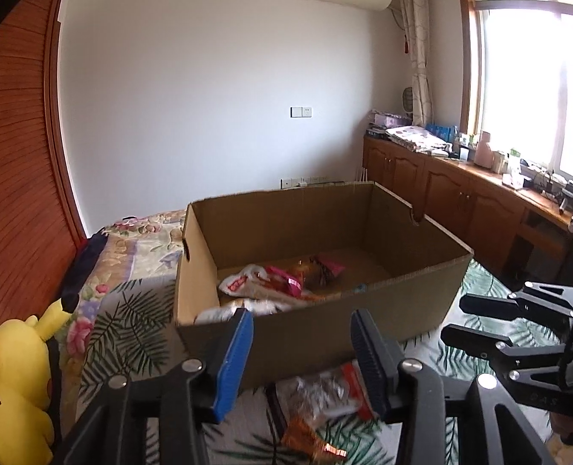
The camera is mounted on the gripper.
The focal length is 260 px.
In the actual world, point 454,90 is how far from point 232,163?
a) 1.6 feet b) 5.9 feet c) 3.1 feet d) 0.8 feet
b

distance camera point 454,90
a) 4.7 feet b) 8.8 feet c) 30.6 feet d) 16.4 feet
a

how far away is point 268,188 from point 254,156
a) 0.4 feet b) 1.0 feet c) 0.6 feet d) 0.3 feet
b

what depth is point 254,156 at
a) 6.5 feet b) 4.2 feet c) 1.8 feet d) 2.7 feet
a

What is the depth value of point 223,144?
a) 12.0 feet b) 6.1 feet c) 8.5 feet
b

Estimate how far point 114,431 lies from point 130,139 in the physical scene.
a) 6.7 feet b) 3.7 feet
a

